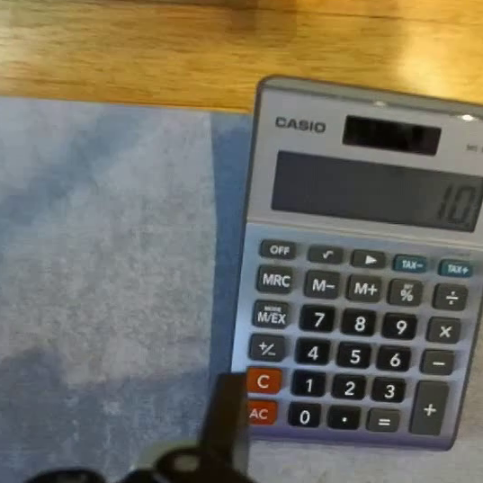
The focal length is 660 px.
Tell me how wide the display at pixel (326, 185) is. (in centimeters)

2.2 centimeters

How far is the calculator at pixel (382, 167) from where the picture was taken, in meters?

0.248 meters

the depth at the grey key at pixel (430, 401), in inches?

11.1 inches

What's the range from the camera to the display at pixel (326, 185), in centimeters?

25.0 centimeters

